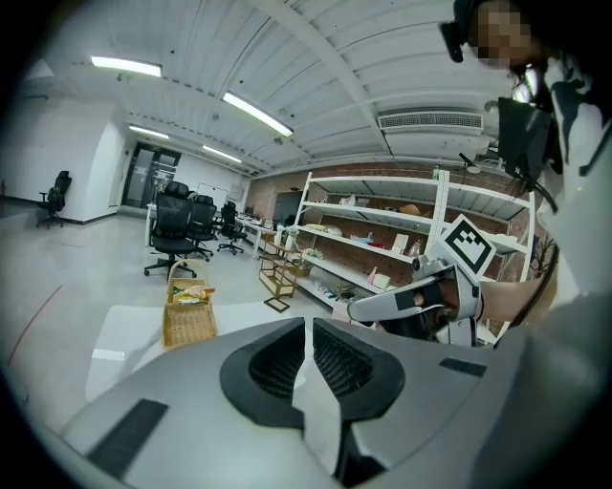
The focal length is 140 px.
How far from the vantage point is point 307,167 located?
128.25 inches

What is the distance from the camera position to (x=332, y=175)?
2803 mm

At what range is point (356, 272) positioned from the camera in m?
2.05

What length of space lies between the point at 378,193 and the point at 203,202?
3148 millimetres

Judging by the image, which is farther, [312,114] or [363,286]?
[312,114]

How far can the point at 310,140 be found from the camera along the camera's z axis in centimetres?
269.8

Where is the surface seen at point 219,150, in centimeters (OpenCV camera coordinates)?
(-250.5, -274.1, 326.7)

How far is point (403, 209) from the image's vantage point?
1347 mm

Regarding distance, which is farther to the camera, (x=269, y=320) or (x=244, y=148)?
(x=244, y=148)

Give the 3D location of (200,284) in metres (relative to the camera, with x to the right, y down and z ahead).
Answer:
(-0.475, 0.166, 0.542)

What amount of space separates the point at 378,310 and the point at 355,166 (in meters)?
2.93

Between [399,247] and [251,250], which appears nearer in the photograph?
[399,247]

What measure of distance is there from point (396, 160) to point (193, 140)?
16.213 ft

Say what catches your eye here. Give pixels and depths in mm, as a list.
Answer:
- basket [186, 310]: 538 mm

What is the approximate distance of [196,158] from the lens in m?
3.96

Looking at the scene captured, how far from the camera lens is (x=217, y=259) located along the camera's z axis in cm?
251.1

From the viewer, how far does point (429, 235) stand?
1127 mm

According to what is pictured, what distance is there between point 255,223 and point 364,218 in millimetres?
3001
